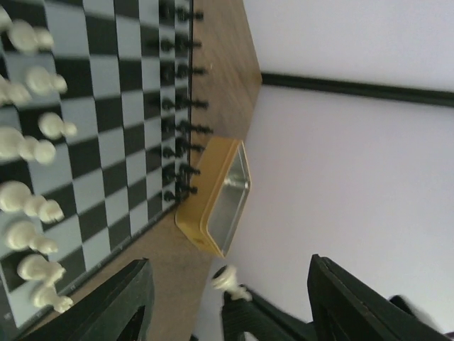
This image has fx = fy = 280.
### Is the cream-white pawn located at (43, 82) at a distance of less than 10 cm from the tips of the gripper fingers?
no

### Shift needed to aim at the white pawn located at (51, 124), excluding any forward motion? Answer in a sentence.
Jog 12.6 cm to the left and 2.1 cm up.

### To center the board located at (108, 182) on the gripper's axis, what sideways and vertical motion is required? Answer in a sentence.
The sideways and vertical offset from the gripper's axis to the board located at (108, 182) is 11.7 cm to the left and 4.8 cm down.

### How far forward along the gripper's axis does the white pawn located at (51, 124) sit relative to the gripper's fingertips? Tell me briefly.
11.7 cm from the fingertips.

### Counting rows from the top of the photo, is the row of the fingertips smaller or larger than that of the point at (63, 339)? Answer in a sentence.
The row number is smaller for the fingertips.

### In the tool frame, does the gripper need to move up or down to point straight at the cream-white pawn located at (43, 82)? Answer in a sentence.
In the tool frame, the vertical direction toward the cream-white pawn located at (43, 82) is up.

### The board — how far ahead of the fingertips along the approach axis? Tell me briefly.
Roughly 16.4 cm ahead of the tips.

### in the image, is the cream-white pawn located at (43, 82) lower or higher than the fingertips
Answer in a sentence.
The cream-white pawn located at (43, 82) is higher in the image.

